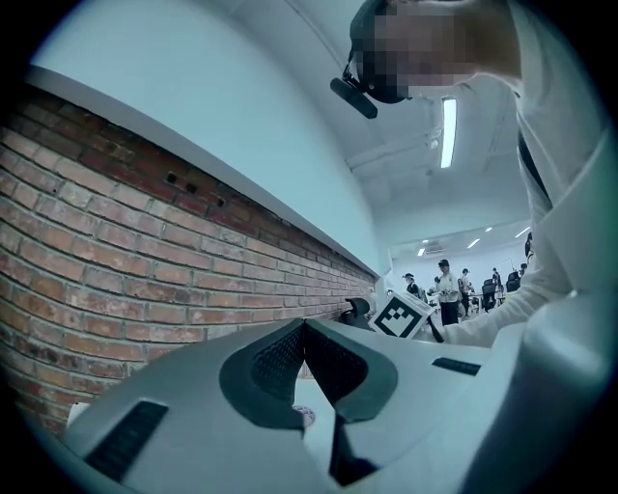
**Question:** In this picture, how far from the camera is the surface at (250, 346)?
a) 12.7 cm
b) 6.7 cm
c) 1.9 cm
d) 3.6 cm
**Answer:** b)

**Question:** From the surface at (357, 280), how far is the surface at (212, 196)?
a) 185.4 cm
b) 300.2 cm
**Answer:** a)

**Question:** how far is the surface at (239, 274) from the surface at (250, 346) in real life
a) 55.0 cm
b) 98.5 cm
**Answer:** a)

